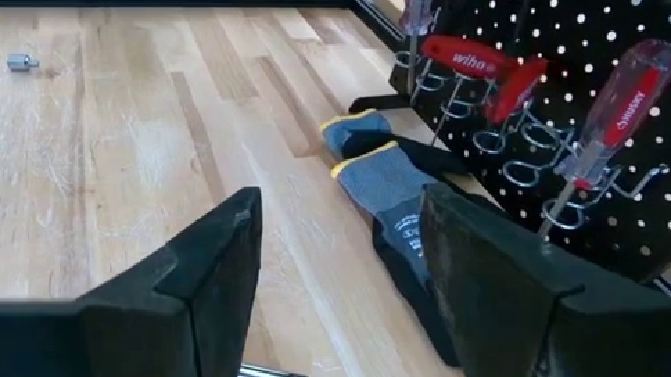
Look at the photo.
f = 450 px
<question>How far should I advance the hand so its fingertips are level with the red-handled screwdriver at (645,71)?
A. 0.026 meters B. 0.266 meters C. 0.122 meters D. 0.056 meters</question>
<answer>C. 0.122 meters</answer>
